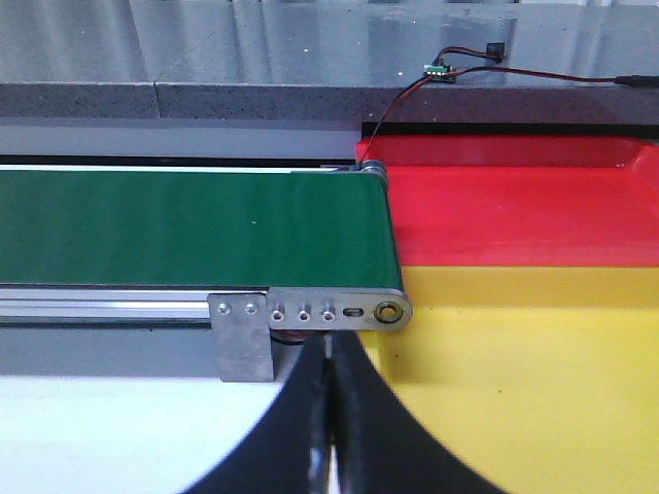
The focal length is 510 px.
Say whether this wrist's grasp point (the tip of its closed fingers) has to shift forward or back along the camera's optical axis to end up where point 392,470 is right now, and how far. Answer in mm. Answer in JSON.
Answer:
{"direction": "back", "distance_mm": 52}

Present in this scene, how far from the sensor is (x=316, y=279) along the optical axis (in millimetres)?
293

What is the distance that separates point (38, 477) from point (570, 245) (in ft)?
1.38

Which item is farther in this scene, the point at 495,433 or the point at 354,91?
the point at 354,91

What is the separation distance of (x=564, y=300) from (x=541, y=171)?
9.41 inches

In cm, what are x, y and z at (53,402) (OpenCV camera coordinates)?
(-16.4, 10.1, 30.7)

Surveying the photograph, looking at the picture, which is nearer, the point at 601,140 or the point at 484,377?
the point at 484,377

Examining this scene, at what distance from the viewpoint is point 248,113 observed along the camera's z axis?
21.52 inches

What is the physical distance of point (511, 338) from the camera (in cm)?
34.6

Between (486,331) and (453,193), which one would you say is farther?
(453,193)

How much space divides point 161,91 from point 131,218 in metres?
0.23

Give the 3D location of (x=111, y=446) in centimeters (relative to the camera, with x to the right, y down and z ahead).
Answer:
(-11.8, 11.6, 28.1)

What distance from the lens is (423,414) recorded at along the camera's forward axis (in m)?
0.30

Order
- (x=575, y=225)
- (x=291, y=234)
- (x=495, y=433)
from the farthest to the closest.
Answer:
(x=575, y=225) > (x=291, y=234) > (x=495, y=433)

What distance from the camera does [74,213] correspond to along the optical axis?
1.174 feet

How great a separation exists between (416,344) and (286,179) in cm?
16.0

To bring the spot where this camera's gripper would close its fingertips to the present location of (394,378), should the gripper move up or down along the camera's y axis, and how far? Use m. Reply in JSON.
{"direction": "down", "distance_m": 0.058}

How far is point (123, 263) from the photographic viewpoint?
1.004ft

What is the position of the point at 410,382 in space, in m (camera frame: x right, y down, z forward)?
(0.052, 0.091, 0.316)

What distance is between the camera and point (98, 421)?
29.5 centimetres

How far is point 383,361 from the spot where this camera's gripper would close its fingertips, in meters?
0.22

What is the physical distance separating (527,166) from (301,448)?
568mm

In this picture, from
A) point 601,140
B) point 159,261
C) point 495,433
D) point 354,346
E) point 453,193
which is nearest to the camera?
point 354,346

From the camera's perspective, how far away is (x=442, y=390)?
310 mm

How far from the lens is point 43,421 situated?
29.5cm

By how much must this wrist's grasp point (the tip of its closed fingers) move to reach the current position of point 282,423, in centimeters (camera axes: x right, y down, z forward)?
(-1.0, -0.3, -3.9)

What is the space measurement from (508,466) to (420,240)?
21.8cm
